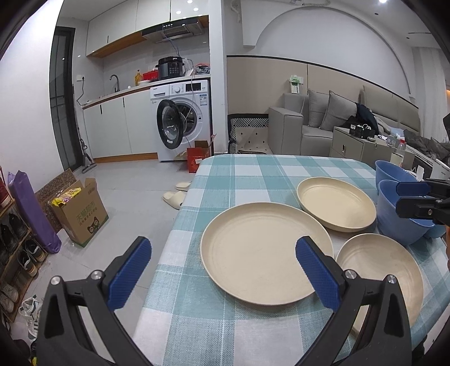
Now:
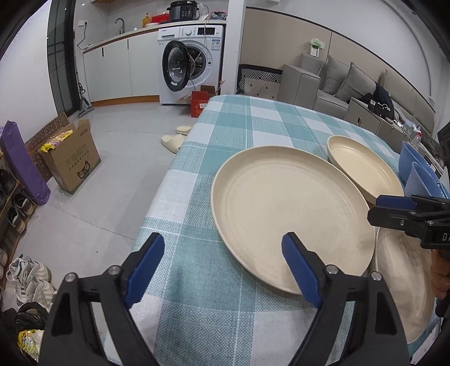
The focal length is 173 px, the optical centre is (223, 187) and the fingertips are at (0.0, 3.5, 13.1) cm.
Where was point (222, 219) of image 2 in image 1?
[209, 261]
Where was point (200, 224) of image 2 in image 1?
[195, 266]
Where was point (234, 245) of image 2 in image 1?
[217, 277]
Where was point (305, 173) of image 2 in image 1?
[276, 220]
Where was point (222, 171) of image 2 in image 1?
[208, 228]
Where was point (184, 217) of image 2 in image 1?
[184, 263]
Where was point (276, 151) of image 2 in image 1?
[251, 207]
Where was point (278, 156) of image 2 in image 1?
[253, 211]
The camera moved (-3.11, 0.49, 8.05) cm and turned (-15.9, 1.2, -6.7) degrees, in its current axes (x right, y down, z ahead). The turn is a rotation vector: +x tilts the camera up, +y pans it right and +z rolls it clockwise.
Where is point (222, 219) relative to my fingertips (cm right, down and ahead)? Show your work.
Same point in image 1: (209, 261)
Lens distortion: too large to triangulate
Estimated depth ≈ 15.8 cm
Right of the camera = (x - centre x) * depth / focal length = (222 - 223) * 15.8 / 173 = -0.1 cm
Down from the camera = (y - centre y) * depth / focal length = (219 - 187) * 15.8 / 173 = 2.9 cm
From the fingertips = (right, down, depth) - fingertips = (-0.1, 2.9, 15.8) - (0.0, 3.5, 13.1) = (-0.1, -0.6, 2.7) cm
Would the fingertips close on that exact spot? no
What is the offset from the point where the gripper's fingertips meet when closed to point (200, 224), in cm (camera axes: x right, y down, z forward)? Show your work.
Same point in image 1: (195, 266)
Lens distortion: too large to triangulate
Estimated depth ≈ 16.6 cm
Right of the camera ≈ -2.3 cm
Down from the camera ≈ 3.7 cm
From the fingertips = (right, down, depth) - fingertips = (-2.3, 3.7, 16.6) - (0.0, 3.5, 13.1) = (-2.3, 0.2, 3.5) cm
Would the fingertips close on that exact spot? no
